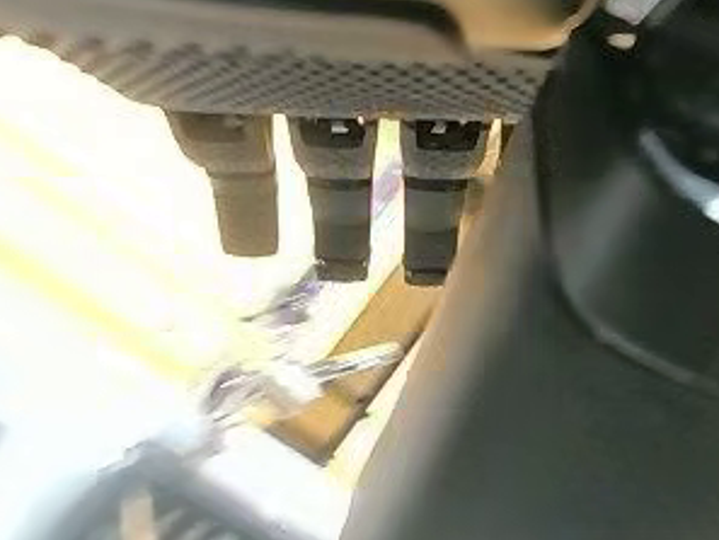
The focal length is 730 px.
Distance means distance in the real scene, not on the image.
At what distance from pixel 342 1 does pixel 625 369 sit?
0.110ft

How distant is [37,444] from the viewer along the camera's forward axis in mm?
445

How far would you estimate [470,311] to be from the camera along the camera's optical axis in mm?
61

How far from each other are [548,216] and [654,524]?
0.088 feet

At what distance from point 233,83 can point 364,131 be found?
0.166 feet

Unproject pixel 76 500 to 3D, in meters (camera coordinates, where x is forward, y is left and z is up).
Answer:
(0.437, 0.162, -0.134)

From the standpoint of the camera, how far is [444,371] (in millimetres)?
64

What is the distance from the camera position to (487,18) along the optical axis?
55mm

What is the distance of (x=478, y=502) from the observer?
6.2 centimetres

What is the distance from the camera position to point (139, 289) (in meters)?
0.583

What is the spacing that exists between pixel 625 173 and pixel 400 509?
38 mm

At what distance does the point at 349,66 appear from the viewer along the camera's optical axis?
67 millimetres

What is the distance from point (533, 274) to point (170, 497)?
43.1cm

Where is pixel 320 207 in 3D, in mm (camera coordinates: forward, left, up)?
(155, 8, 13)

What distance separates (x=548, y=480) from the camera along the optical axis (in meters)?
0.058

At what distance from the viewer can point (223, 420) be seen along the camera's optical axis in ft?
1.628

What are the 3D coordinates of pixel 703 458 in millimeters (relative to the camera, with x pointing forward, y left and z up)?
(53, -26, -15)
